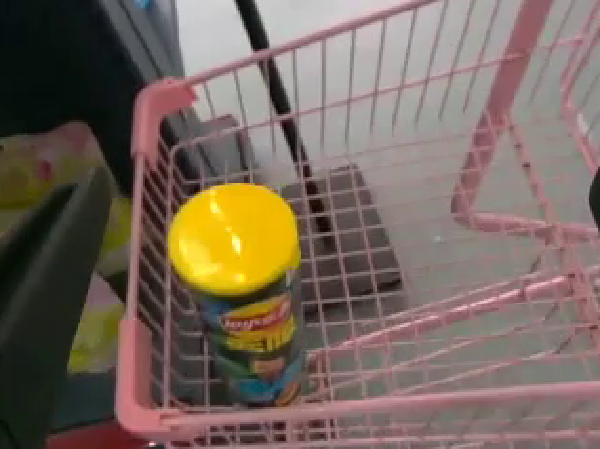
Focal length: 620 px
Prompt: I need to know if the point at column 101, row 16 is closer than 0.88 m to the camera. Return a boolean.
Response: True

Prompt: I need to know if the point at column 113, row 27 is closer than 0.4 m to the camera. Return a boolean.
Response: False

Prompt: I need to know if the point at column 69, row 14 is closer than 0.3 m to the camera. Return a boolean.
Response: False

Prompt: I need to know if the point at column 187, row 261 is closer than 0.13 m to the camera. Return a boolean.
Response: False

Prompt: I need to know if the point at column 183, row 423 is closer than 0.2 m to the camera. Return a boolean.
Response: False

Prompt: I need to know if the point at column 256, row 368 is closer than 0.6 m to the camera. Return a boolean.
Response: True

